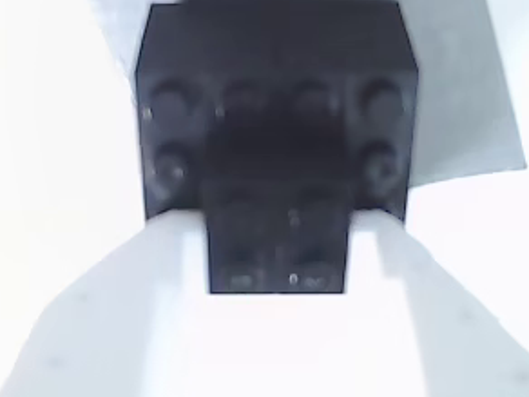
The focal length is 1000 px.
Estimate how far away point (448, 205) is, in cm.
14.1
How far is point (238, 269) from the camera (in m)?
0.113
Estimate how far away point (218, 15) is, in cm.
12.4
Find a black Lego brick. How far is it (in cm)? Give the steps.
Position in the image: (274, 106)
Endpoints: (138, 143), (412, 143)
Size in pixels = 412 - 138 = 274 px
Real size ≈ 3.1 cm
Depth = focal length * real size / size in pixels = 1000 * 3.1 / 274 = 11.3 cm
